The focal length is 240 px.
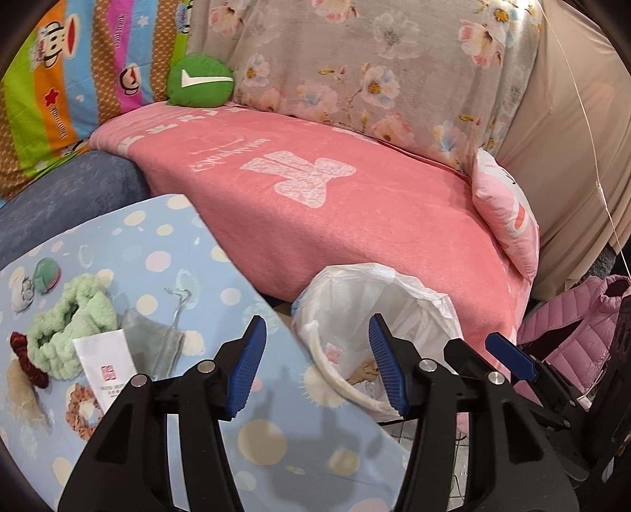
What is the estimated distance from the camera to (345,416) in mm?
233

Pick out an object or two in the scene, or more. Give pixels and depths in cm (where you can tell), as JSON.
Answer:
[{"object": "white paper packet", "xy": [105, 370]}, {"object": "dark red scrunchie", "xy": [23, 354]}, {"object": "blue dotted table", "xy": [221, 276], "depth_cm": 33.9}, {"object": "crumpled tissue", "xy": [21, 290]}, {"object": "pink blanket", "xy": [315, 204], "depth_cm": 45.7}, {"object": "grey pouch", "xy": [157, 342], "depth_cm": 23.0}]

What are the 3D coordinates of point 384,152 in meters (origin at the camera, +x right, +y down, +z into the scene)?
(0.250, -0.380, 0.811)

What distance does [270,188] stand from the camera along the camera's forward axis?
457 mm

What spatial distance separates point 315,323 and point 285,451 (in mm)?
164

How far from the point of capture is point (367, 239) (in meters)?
0.421

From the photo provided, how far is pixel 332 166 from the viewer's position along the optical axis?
616mm

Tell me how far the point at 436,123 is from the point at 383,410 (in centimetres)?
94.0

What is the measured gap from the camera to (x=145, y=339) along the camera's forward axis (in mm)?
229

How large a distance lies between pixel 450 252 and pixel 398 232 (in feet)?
0.400

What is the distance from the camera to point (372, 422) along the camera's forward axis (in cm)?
23.3

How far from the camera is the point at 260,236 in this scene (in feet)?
1.556

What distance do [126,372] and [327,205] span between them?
0.427 m

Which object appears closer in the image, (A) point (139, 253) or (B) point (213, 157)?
(A) point (139, 253)

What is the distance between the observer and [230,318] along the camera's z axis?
0.966 feet

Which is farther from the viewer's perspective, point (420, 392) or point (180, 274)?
point (180, 274)

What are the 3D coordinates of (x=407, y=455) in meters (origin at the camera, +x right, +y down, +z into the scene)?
(0.110, 0.241, 0.203)
